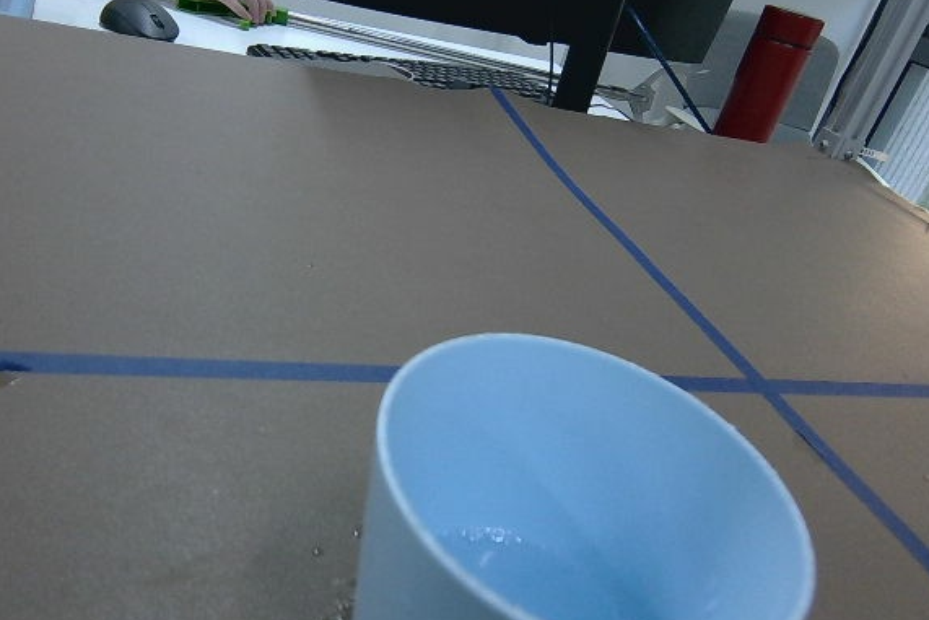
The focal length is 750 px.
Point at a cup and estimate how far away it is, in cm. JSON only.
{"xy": [570, 523], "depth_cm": 17.3}
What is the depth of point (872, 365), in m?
0.382
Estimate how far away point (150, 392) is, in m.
0.241
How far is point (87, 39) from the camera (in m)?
0.529
